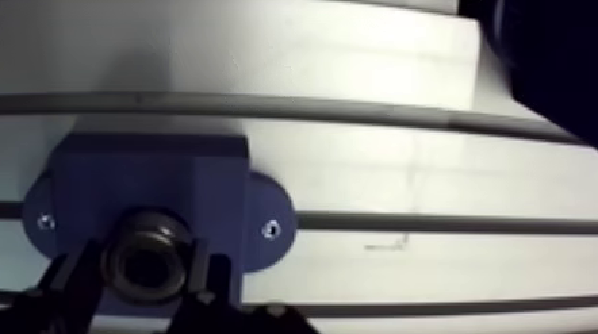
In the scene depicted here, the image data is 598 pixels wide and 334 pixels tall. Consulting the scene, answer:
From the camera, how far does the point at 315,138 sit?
0.705 feet

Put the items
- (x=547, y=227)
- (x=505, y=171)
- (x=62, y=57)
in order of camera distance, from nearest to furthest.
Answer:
(x=62, y=57) < (x=505, y=171) < (x=547, y=227)

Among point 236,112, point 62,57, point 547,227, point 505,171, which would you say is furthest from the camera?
point 547,227

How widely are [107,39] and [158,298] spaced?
0.331 feet

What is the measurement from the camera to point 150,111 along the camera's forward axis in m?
0.20

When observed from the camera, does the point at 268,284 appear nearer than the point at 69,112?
No

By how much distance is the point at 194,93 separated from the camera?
0.680ft

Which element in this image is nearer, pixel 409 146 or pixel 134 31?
pixel 134 31

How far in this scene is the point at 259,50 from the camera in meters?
0.20

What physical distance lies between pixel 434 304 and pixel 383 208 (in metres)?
0.07

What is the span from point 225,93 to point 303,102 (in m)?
0.03

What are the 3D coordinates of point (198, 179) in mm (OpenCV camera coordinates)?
(-37, 4, 188)

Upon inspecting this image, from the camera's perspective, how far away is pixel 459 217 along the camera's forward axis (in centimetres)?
24.4

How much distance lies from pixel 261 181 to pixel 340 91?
0.160 feet

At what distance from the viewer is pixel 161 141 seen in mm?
195

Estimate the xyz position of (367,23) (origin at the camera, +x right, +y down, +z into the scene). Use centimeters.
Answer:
(2.8, -5.7, 20.0)

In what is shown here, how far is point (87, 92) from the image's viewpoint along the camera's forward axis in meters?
0.20

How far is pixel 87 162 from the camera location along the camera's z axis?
7.07 inches

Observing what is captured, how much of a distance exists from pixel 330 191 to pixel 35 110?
0.13 metres

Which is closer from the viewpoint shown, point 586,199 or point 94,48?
point 94,48

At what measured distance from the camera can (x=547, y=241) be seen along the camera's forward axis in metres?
0.25

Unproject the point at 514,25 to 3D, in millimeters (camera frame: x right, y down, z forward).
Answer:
(90, -59, 195)

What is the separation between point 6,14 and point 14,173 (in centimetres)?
7.0
